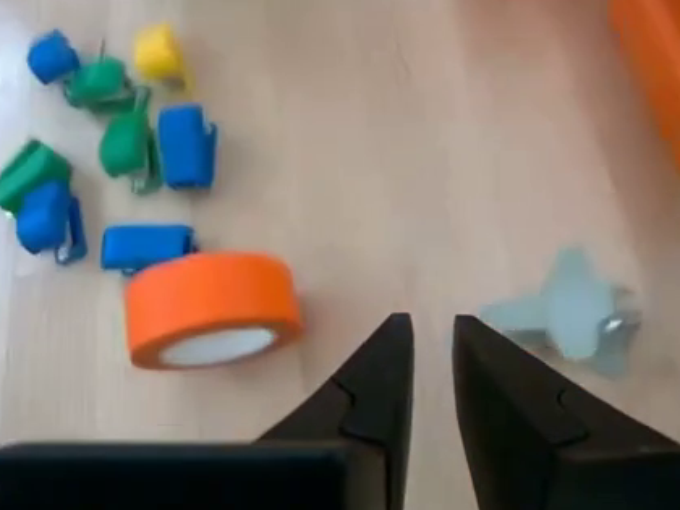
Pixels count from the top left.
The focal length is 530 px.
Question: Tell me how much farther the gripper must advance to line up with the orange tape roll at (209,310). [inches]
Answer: 2.1 in.

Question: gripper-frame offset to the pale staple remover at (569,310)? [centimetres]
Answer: 5.3 cm to the right, 2.8 cm down, 6.9 cm forward.

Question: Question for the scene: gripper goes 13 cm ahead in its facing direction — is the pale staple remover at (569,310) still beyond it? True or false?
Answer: False.

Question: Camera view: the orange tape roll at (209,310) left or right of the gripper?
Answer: Left.

